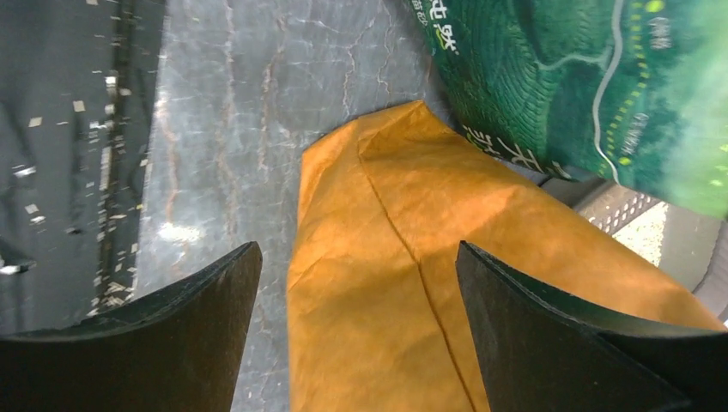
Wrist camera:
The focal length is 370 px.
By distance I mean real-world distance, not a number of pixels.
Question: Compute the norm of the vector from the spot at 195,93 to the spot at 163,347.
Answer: 20.7 cm

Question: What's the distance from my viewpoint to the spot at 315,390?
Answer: 21.1 cm

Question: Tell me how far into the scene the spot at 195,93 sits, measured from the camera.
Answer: 24.2 cm

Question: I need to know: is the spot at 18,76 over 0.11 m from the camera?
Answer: yes

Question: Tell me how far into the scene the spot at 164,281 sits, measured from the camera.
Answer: 30.5 cm

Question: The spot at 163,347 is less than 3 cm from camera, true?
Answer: no

